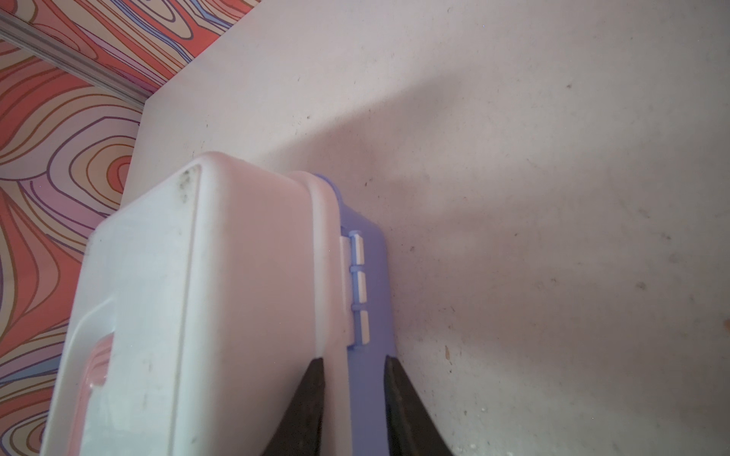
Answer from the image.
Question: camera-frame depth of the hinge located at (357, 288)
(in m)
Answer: I'd estimate 0.126 meters.

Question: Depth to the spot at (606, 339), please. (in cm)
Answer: About 11.5 centimeters.

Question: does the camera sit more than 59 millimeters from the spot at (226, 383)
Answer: Yes

